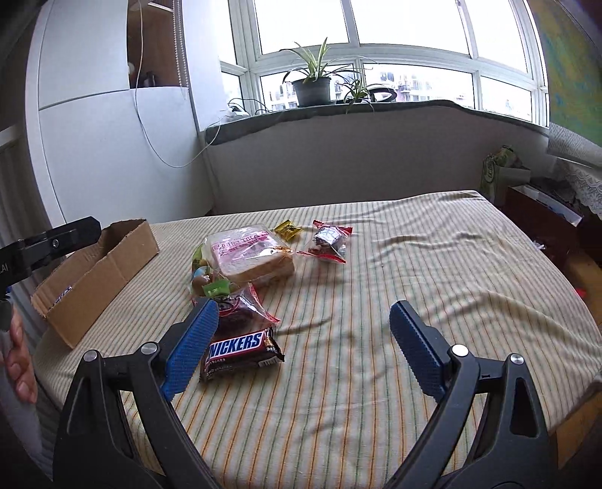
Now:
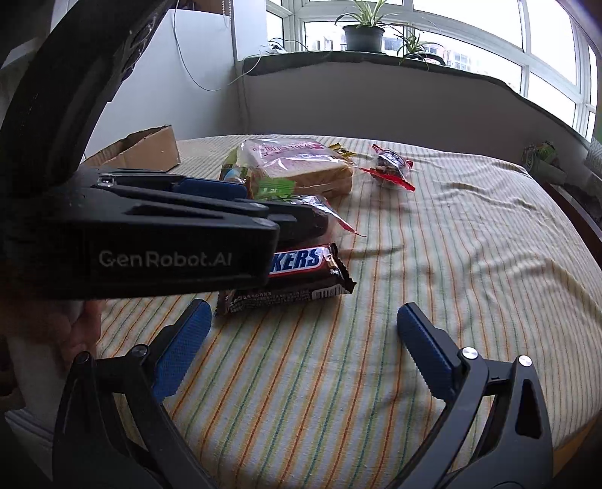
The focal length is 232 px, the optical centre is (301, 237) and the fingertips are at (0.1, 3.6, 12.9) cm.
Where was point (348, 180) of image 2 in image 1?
[289, 265]
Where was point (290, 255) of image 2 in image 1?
[241, 339]
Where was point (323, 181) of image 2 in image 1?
[267, 272]
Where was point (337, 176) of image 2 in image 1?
[277, 265]
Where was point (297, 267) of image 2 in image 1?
[245, 348]
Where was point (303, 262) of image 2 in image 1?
[249, 344]
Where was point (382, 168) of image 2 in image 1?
[317, 247]
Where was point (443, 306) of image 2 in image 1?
[361, 362]
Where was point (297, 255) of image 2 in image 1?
[245, 339]
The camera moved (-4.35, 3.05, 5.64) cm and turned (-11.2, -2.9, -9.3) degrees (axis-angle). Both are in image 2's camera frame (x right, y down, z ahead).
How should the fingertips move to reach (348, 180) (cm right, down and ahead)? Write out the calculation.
In image 1: (289, 265)
Lens distortion: small
Without the rotation = (289, 265) rotated by (11.2, 2.9, 9.3) degrees = (300, 218)
Disparity in x = 300 − 348 = -48 px
Pixels from centre = 300 − 301 = -1 px
Depth = (focal length × move right − pixels from centre × move ahead) ÷ disparity = (232 × (-4.35) − (-1) × 5.64) ÷ (-48) = (-1009.2 − (-5.64)) ÷ (-48) = -1003.56 ÷ (-48) = 20.9 cm
Right of the camera ≈ 4.3 cm
Down from the camera ≈ -5.3 cm
Offset = (right, down, depth) − fingertips = (4.3, -5.3, 20.9) − (0.1, 3.6, 12.9) = (4.2, -8.9, 8.0) cm
Between the fingers? no
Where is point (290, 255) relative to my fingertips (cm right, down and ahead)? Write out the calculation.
In image 1: (241, 339)
Lens distortion: too large to triangulate
Depth ≈ 12.7 cm
Right of the camera = (x − centre x) × depth ÷ focal length = (290 − 301) × 12.7 ÷ 232 = -0.6 cm
Down from the camera = (y − centre y) × depth ÷ focal length = (255 − 237) × 12.7 ÷ 232 = 1.0 cm
Offset = (right, down, depth) − fingertips = (-0.6, 1.0, 12.7) − (0.1, 3.6, 12.9) = (-0.7, -2.6, -0.2) cm
Between the fingers? no
